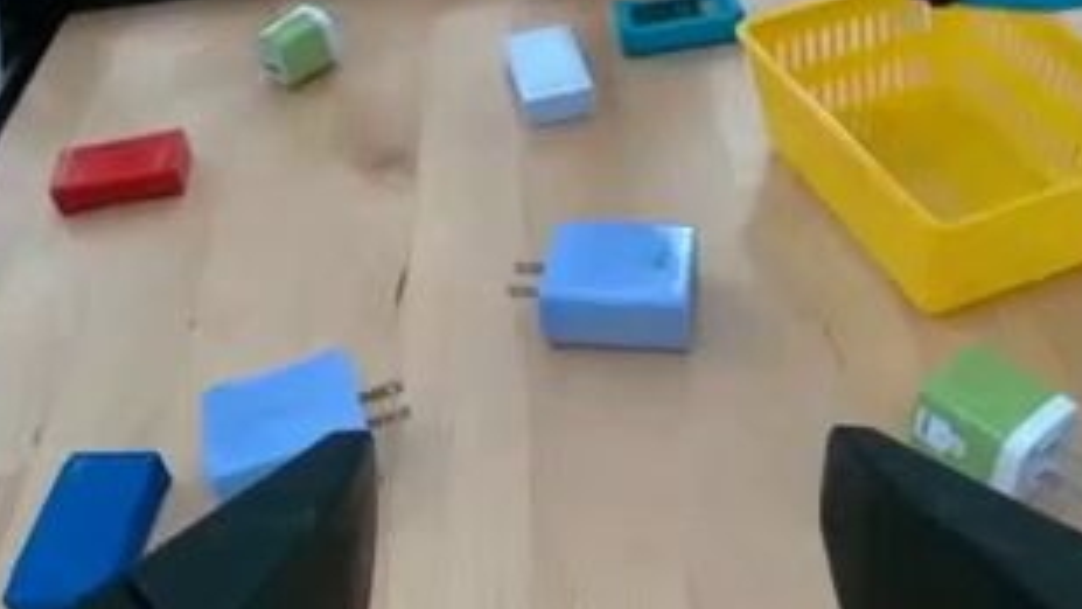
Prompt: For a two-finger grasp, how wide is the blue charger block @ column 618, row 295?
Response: Just about 0.056 meters.

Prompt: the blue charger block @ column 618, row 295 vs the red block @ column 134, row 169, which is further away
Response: The red block lies farther out.

